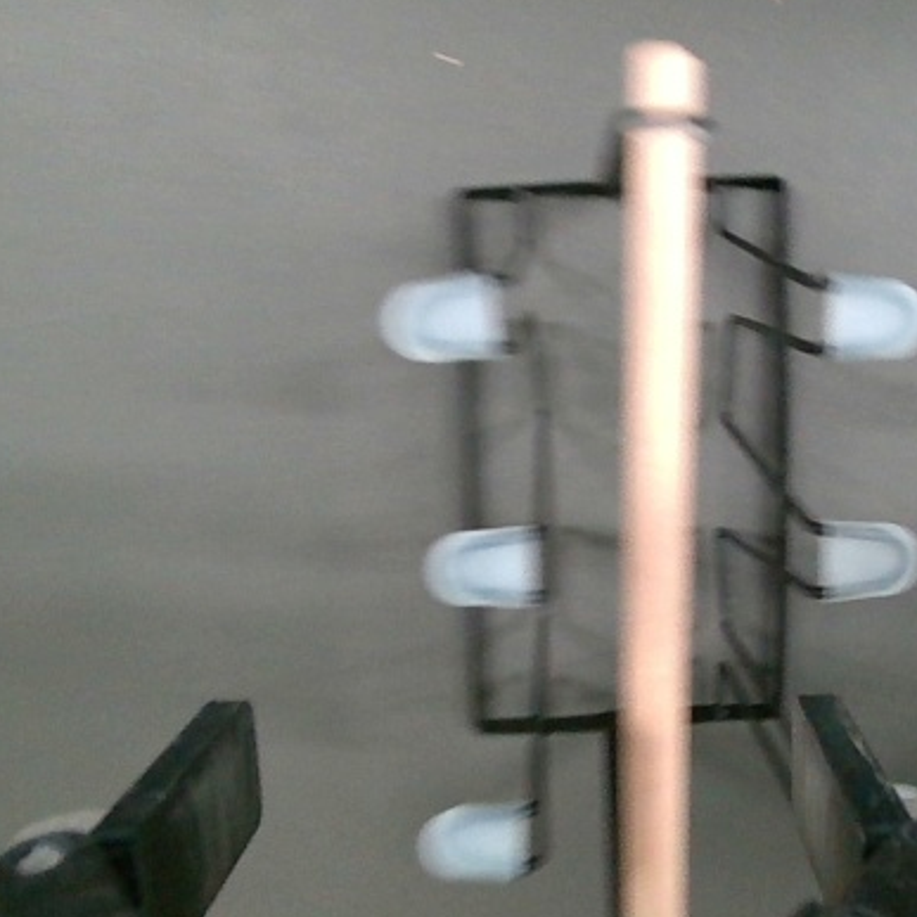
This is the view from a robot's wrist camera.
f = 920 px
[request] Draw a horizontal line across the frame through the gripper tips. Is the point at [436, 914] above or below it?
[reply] Below
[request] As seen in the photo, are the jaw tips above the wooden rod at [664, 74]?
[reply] Nope
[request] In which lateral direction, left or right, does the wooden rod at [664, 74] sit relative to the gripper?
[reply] Right
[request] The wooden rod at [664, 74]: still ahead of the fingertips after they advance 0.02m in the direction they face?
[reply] Yep
